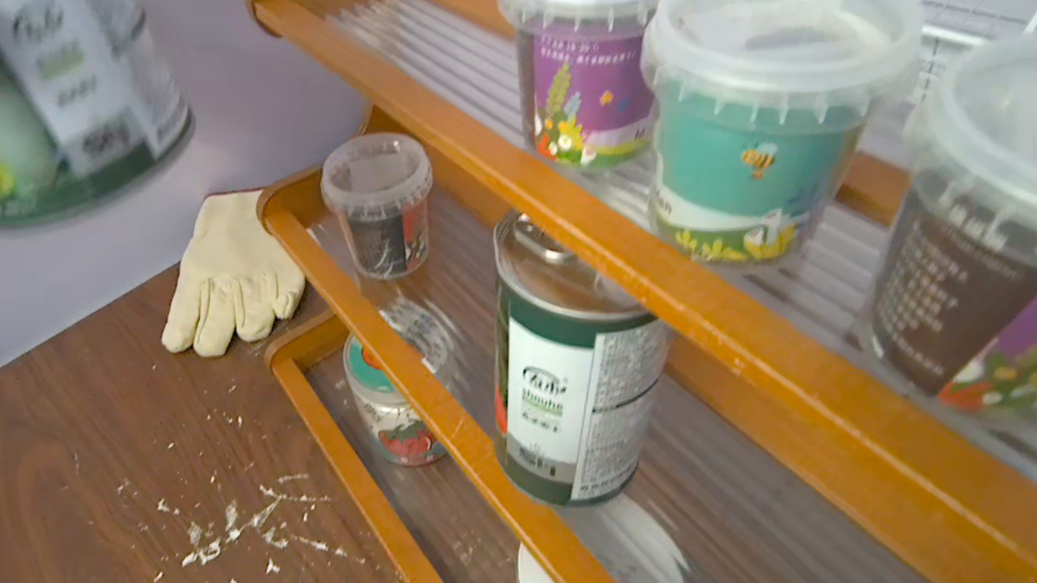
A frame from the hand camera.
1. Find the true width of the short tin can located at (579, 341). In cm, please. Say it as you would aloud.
six centimetres
